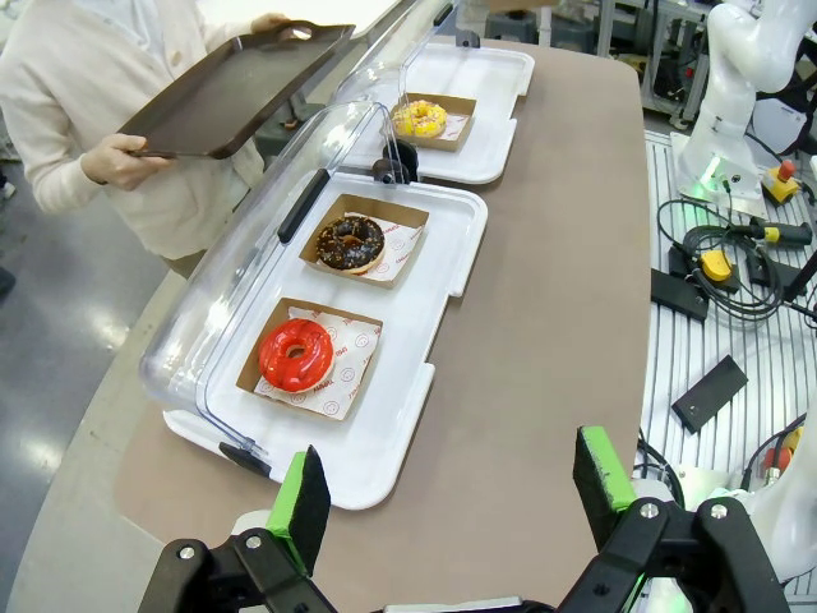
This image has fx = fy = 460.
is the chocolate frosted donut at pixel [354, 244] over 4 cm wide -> Yep.
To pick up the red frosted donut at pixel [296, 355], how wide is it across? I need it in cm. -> 8.9 cm.
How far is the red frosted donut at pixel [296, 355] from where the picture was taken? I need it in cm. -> 53.3 cm.
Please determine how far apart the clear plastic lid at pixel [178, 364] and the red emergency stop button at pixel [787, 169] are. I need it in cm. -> 119.6 cm.
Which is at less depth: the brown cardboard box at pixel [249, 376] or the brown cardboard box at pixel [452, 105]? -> The brown cardboard box at pixel [249, 376].
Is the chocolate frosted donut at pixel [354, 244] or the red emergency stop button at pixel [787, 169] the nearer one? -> The chocolate frosted donut.
